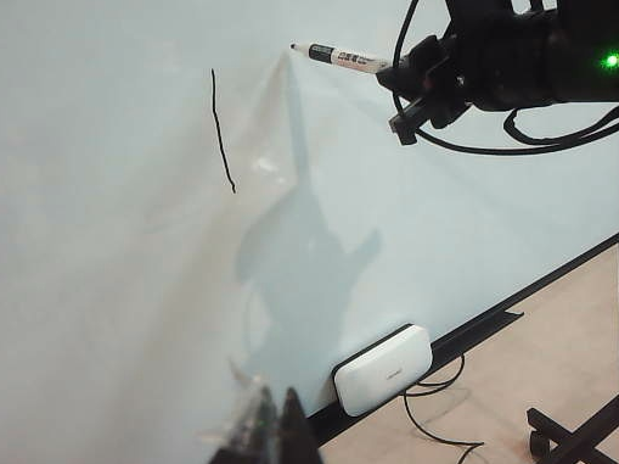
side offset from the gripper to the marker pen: 3.8 cm to the right
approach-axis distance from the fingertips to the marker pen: 37.8 cm
